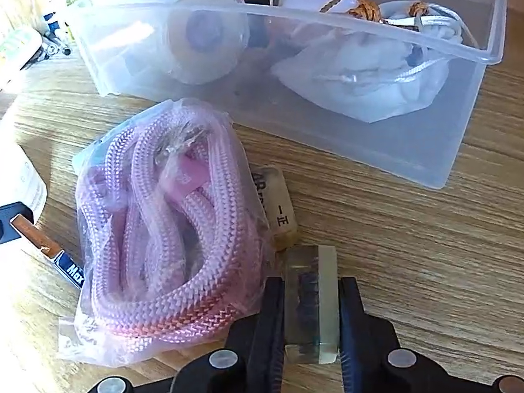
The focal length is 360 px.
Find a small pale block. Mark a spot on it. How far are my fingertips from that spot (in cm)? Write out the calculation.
Where the fingertips would meet: pixel (310, 300), depth ≈ 12.9 cm
Small pale block: pixel (311, 304), depth ≈ 11.3 cm
Ahead = object depth − fingertip depth = 11.3 − 12.9 = -1.6 cm
Right of the fingertips ≈ 0.0 cm
Down from the fingertips ≈ -0.3 cm
Straight-line distance = √(ahead² + right² + down²) = √((-1.6)² + 0.0² + (-0.3)²) = 1.6 cm
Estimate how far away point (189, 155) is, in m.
0.150
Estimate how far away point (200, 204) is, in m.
0.134
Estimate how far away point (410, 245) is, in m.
0.143
